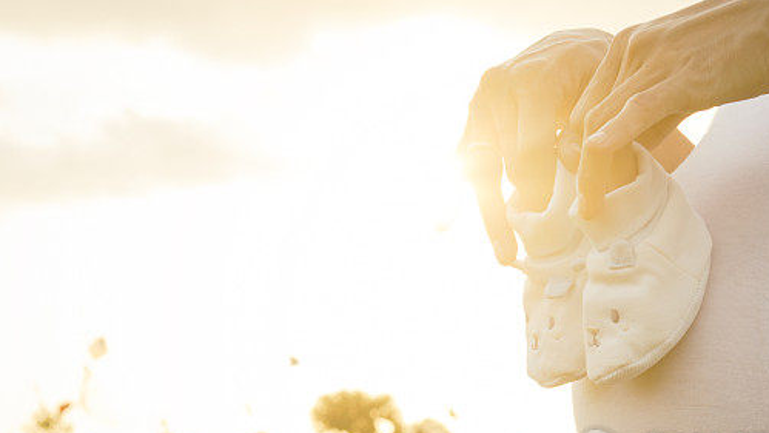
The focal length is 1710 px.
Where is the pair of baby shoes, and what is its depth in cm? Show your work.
Location: (609, 278)
Endpoints: (547, 386), (668, 176)
Apparent span = √((668 - 547)² + (386 - 176)²) = 242 px
True span ≈ 11.0 cm
Distance = focal length · true span / apparent span = 1710 · 11.0 / 242 = 77.7 cm
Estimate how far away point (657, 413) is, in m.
0.795
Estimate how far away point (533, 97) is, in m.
0.801
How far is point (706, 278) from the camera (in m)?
0.780
